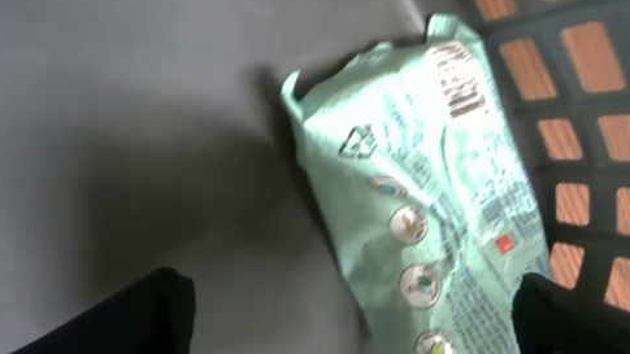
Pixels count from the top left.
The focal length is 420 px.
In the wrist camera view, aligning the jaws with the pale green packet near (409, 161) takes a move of 1.9 centimeters to the right and 1.0 centimeters up.
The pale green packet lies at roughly 12.8 centimeters from the camera.
